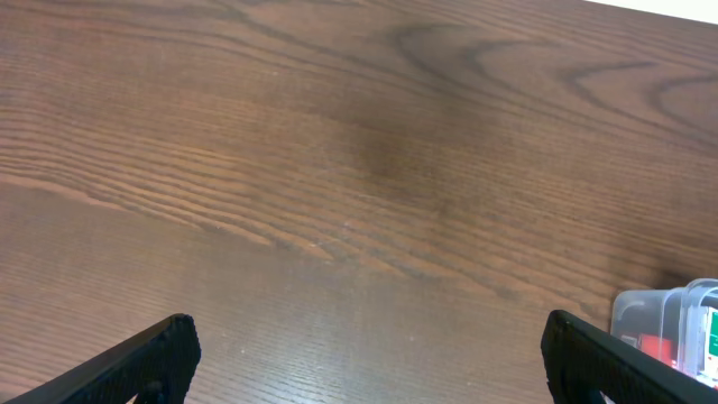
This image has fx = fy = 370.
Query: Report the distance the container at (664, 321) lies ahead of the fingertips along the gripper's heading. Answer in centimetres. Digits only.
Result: 15.3
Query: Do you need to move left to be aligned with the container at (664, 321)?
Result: nope
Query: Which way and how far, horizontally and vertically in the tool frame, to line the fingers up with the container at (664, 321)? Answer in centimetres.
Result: 25.0 to the right, then 14.7 down
